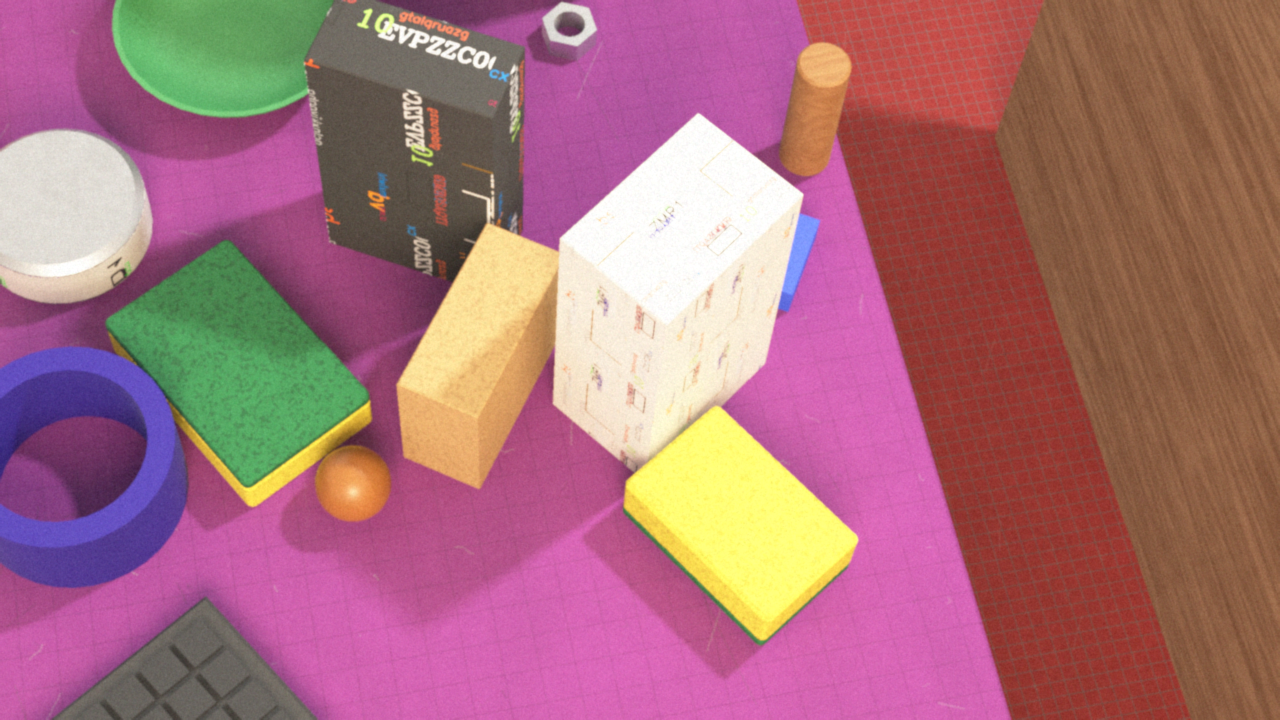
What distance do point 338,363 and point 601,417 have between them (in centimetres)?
12.8

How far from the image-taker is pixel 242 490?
1.002 meters

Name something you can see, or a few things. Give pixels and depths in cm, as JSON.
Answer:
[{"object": "can", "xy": [69, 216], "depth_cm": 104.3}, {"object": "sponge", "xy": [738, 525], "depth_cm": 98.8}]

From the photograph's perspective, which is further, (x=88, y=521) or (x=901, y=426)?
(x=901, y=426)

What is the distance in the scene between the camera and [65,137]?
1064 mm

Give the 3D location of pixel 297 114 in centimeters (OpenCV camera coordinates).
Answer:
(-17.8, -12.8, 112.0)

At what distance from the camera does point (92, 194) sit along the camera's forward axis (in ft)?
3.444

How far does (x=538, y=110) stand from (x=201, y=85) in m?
0.175

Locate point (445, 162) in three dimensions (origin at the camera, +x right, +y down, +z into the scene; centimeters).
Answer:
(-8.9, -9.0, 98.1)

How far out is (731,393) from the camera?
105.2cm

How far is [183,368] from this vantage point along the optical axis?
3.336ft

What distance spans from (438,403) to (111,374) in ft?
0.513

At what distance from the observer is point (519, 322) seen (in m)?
0.981

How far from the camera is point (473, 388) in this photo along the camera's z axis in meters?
0.964

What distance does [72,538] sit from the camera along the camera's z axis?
0.952 meters

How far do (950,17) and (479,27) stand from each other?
0.900 meters

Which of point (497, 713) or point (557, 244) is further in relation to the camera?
point (557, 244)

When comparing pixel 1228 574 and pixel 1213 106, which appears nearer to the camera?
pixel 1213 106
